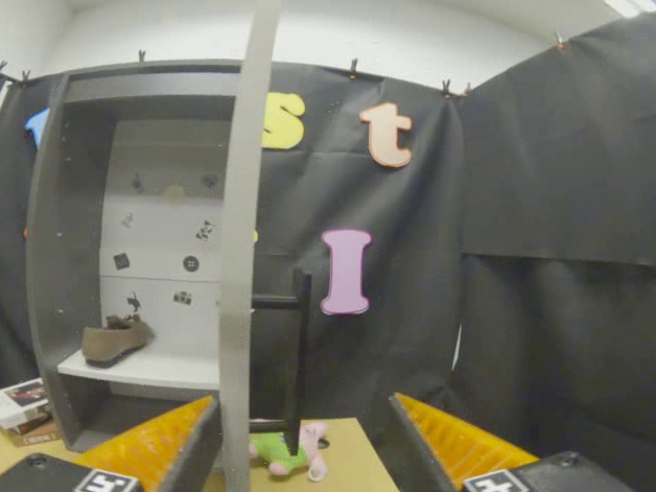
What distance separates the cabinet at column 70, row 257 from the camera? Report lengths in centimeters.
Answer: 54.8 cm
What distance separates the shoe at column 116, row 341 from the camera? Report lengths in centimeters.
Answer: 53.4 cm
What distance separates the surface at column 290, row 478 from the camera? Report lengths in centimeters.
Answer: 62.5 cm
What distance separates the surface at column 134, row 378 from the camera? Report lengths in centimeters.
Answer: 47.3 cm
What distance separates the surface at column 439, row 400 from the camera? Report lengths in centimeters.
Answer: 111.3 cm
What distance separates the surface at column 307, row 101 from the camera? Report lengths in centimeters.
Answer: 111.9 cm
